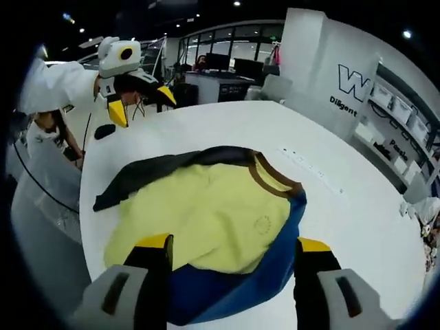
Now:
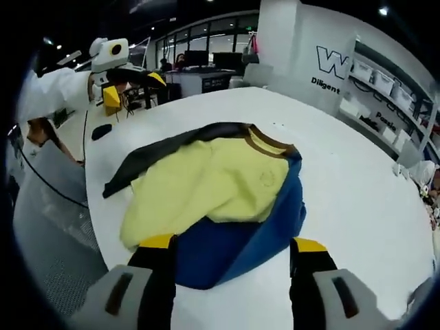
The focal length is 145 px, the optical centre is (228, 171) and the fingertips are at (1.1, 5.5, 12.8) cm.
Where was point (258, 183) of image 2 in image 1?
[251, 229]
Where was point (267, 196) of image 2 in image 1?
[257, 247]
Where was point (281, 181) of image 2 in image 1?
[277, 230]
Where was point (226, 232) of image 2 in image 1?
[208, 278]
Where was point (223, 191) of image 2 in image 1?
[213, 232]
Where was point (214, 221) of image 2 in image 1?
[198, 267]
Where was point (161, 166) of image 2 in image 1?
[153, 190]
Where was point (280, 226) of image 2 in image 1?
[265, 281]
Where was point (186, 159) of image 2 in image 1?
[180, 185]
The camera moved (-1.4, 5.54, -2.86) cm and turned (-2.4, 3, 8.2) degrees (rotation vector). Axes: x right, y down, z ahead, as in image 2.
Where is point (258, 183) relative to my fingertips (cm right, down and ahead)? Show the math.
Same point in image 1: (251, 229)
Lens distortion: too large to triangulate
Depth by eye ≈ 23.9 cm
Right of the camera = (x − centre x) × depth / focal length = (258 − 228) × 23.9 / 145 = 4.9 cm
Down from the camera = (y − centre y) × depth / focal length = (183 − 171) × 23.9 / 145 = 2.0 cm
Offset = (right, down, depth) − fingertips = (4.9, 2.0, 23.9) − (1.1, 5.5, 12.8) = (3.8, -3.5, 11.1) cm
If I closed now, would that point be between the fingertips? no
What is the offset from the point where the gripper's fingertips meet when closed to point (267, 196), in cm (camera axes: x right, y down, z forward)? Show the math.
Same point in image 1: (257, 247)
Lens distortion: too large to triangulate
Depth by eye ≈ 22.0 cm
Right of the camera ≈ 6.1 cm
Down from the camera ≈ 4.0 cm
Offset = (right, down, depth) − fingertips = (6.1, 4.0, 22.0) − (1.1, 5.5, 12.8) = (5.0, -1.5, 9.2) cm
If I closed now, would that point be between the fingertips? no
